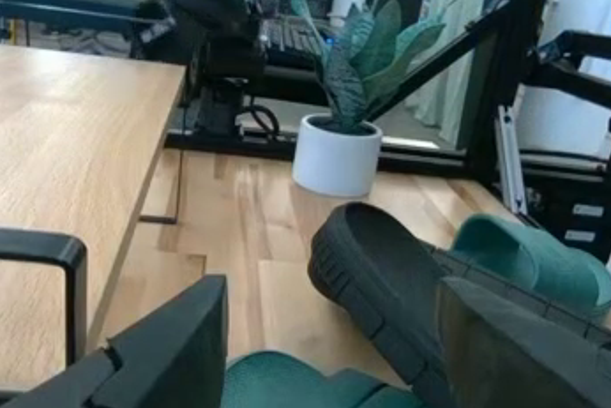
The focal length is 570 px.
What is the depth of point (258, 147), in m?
0.76
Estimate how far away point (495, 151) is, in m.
0.78
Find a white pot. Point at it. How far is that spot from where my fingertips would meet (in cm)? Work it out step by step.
Where the fingertips would meet: pixel (335, 299), depth ≈ 11.0 cm
White pot: pixel (338, 158), depth ≈ 66.3 cm
Forward = object depth - fingertip depth = 66.3 - 11.0 = 55.3 cm
Right of the fingertips ≈ 5.5 cm
Down from the fingertips ≈ -6.6 cm
Total distance = sqrt(forward^2 + right^2 + down^2) = sqrt(55.3^2 + 5.5^2 + (-6.6)^2) = 56.0 cm
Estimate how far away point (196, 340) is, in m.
0.08
